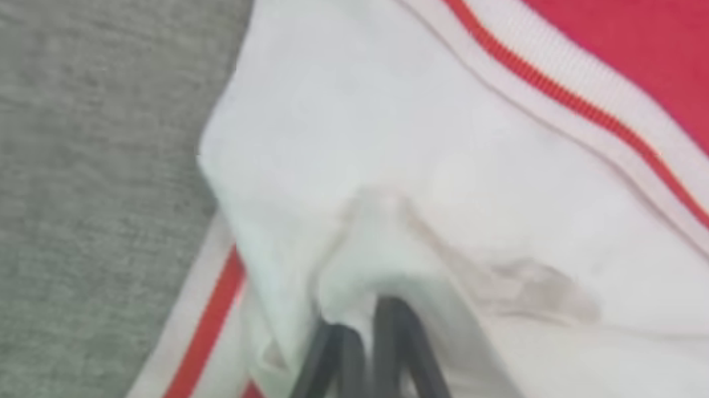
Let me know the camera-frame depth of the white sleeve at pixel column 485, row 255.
About 11.6 cm

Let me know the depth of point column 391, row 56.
About 11.8 cm

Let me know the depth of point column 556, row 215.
About 12.4 cm

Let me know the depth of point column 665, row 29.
About 14.1 cm

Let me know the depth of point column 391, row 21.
About 11.8 cm

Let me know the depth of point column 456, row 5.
About 12.0 cm

